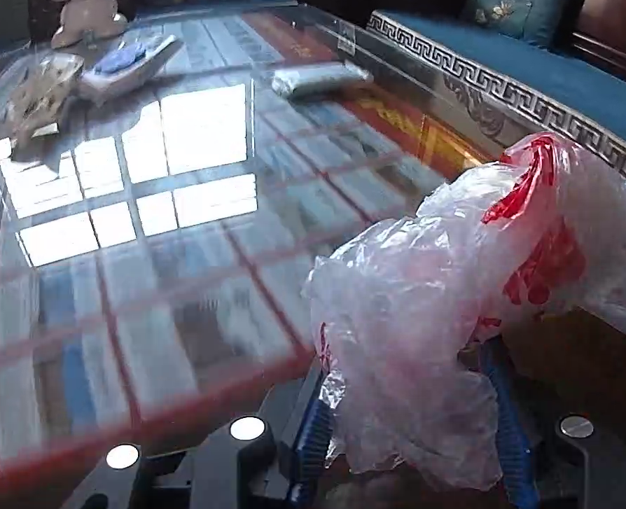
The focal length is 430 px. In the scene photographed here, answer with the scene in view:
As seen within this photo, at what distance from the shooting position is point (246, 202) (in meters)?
0.351

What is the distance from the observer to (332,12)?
62.74 inches

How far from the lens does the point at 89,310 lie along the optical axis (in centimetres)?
26.0

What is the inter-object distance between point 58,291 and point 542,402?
30.2cm

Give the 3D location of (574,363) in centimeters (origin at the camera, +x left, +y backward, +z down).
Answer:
(-15.8, -22.5, 7.0)

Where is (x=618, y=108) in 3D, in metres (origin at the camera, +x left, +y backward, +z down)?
(-0.762, -0.852, -0.379)

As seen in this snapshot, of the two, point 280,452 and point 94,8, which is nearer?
point 280,452

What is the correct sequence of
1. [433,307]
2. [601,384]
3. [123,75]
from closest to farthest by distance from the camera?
[433,307]
[601,384]
[123,75]

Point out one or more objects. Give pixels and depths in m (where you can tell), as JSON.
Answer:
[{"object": "glass-topped table", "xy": [130, 229]}, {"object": "flat packet", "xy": [319, 80], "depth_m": 0.535}]

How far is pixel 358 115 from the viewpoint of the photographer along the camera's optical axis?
0.494 meters

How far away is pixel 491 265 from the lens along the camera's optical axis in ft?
0.306

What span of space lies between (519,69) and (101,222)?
1.117 m

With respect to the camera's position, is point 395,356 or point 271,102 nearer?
point 395,356

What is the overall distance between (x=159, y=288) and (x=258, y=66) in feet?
1.578

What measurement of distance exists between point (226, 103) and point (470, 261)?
1.588 feet

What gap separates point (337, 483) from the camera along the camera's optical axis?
0.182 metres

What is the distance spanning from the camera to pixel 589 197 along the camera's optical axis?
0.300 feet

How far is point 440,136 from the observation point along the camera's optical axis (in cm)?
45.7
